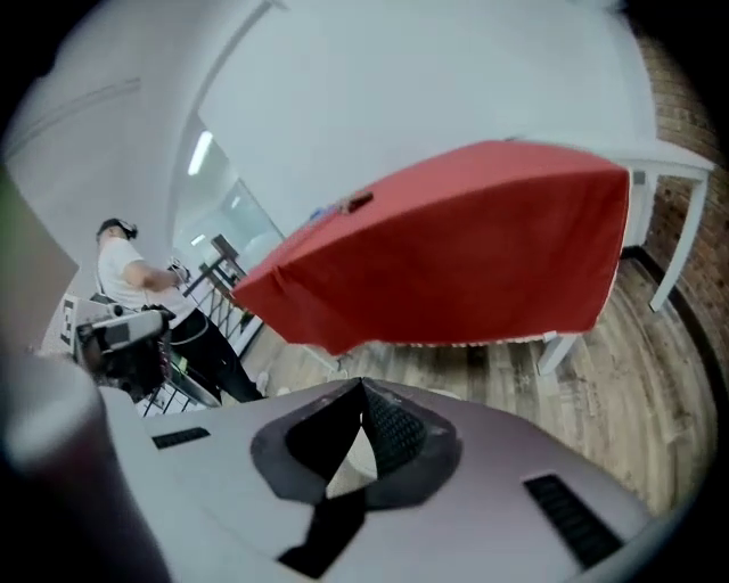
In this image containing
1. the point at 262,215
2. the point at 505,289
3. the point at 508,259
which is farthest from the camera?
the point at 262,215

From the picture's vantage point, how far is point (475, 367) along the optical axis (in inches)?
26.40

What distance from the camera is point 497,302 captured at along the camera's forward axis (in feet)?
0.958

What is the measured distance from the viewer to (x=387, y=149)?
0.764m

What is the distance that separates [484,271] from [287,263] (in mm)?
433

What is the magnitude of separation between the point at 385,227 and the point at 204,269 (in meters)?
2.426

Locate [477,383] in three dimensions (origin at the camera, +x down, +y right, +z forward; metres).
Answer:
(0.387, 0.494, 0.616)

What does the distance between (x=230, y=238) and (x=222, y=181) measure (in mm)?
1445

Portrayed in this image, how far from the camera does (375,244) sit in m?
0.299

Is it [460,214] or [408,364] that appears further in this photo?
[408,364]

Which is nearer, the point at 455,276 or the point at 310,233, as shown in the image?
the point at 455,276

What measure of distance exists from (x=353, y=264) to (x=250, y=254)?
3.342ft

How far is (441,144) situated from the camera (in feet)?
2.172

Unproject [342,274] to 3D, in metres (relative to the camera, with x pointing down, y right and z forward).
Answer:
(-0.042, -0.048, 0.379)

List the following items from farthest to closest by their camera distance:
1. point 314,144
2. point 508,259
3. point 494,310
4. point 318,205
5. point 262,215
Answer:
point 262,215 > point 318,205 > point 314,144 > point 494,310 > point 508,259

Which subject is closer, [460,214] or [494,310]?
[460,214]

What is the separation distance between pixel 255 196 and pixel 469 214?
158.0 cm

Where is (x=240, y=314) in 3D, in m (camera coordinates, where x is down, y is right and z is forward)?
(0.304, -1.783, 2.181)

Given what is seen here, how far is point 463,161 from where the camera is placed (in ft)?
1.145

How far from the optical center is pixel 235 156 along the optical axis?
0.935 m

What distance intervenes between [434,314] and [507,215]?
0.817ft

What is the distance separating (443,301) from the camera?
339 mm

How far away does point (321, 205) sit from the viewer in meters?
1.116
